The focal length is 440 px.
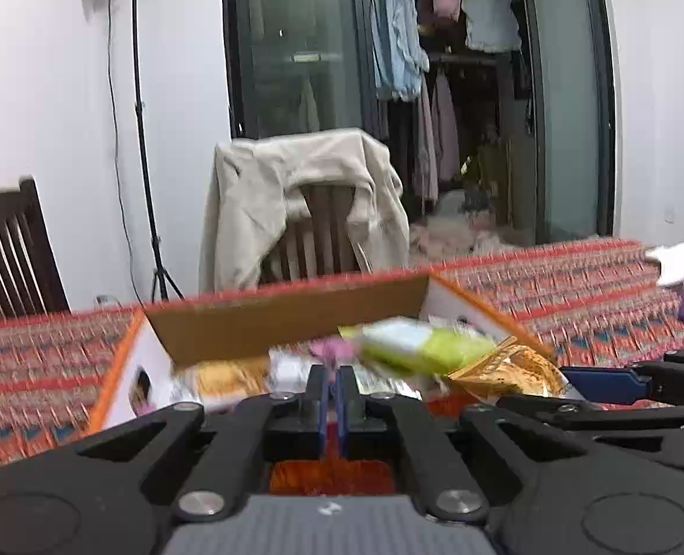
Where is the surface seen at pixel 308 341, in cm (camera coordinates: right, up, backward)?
(-3.7, -7.1, -48.1)

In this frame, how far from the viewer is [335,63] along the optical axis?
1.933 meters

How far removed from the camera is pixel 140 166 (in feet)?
5.270

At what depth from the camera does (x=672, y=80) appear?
6.161 feet

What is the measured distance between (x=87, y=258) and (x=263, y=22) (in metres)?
1.319

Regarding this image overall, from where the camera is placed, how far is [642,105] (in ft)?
6.876

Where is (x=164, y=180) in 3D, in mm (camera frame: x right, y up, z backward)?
(-730, 398, -1682)

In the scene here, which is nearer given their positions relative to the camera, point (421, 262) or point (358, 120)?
point (358, 120)

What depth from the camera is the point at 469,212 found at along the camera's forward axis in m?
3.796

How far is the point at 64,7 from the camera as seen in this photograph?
110.4 centimetres

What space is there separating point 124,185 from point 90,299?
1.676 ft

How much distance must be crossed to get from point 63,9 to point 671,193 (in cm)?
319.3

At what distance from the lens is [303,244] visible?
4.079 ft

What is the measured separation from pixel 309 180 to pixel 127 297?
3.217 feet

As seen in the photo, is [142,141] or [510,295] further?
[142,141]

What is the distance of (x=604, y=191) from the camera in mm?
2426

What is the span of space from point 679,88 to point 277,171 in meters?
2.453

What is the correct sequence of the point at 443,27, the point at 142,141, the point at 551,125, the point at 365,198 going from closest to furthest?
the point at 365,198
the point at 142,141
the point at 551,125
the point at 443,27

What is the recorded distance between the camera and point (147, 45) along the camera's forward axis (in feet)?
4.917

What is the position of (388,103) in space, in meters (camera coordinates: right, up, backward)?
(0.347, 1.278, -3.041)

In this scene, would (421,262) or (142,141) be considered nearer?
(142,141)

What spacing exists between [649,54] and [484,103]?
1812 millimetres

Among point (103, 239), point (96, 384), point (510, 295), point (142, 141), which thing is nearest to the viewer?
point (96, 384)
